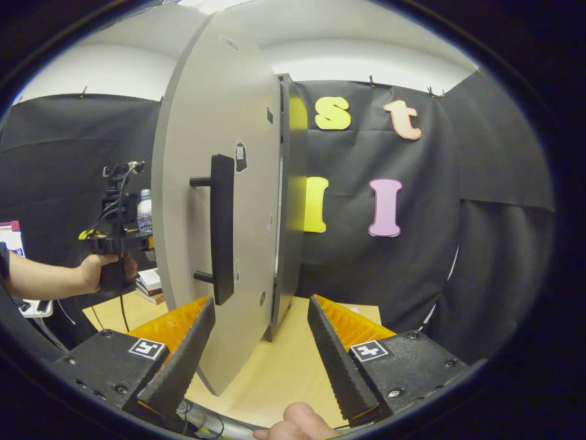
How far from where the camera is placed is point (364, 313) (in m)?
0.73

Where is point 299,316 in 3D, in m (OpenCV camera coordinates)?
(0.041, 0.456, 0.736)

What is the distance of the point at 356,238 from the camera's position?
2.859ft

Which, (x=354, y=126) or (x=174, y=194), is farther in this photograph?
(x=354, y=126)

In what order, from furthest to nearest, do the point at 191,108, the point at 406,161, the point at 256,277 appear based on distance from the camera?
the point at 406,161
the point at 256,277
the point at 191,108

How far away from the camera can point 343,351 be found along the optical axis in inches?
2.86

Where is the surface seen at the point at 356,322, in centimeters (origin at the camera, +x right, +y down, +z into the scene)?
(4.2, 7.0, 10.1)

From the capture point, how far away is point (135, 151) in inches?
33.41

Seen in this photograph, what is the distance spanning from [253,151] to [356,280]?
83.9cm

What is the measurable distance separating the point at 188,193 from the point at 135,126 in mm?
1296

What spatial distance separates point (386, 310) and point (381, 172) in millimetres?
781

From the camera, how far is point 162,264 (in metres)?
0.13

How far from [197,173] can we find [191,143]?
0.03 meters

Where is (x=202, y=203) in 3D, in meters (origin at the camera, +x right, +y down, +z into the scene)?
(-0.089, -0.019, 0.179)

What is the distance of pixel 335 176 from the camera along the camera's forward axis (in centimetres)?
87.8

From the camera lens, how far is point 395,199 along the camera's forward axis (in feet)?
2.63

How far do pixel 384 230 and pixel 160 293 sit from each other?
1023mm

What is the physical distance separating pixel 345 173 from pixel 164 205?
2.780 ft

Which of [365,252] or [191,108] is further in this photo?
[365,252]

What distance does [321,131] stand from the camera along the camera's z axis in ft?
2.87

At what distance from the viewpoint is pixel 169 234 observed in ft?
0.44

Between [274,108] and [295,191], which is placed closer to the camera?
[274,108]

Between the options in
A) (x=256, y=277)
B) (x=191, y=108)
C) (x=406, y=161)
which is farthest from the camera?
(x=406, y=161)
